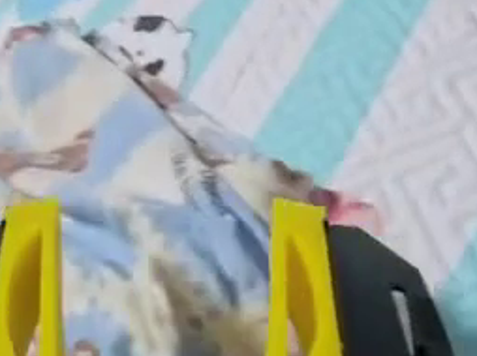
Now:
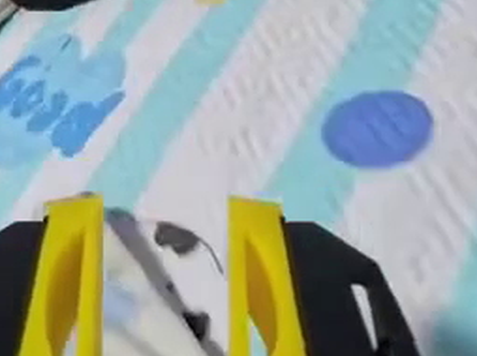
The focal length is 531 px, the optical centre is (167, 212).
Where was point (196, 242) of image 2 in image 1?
[163, 21]
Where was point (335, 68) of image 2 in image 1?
out of view
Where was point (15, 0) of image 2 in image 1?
out of view
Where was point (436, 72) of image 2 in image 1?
out of view
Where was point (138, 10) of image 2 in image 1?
out of view
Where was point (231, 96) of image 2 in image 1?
out of view
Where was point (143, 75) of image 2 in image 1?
out of view
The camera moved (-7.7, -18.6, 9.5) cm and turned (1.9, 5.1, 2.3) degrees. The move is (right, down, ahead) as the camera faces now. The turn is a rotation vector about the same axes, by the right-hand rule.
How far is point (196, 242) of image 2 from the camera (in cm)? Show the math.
Same point in image 1: (163, 21)
Lens distortion: too large to triangulate
Depth ≈ 39.4 cm
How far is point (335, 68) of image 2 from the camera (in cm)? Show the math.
Same point in image 1: out of view, so can't triangulate
Depth ≈ 40.4 cm
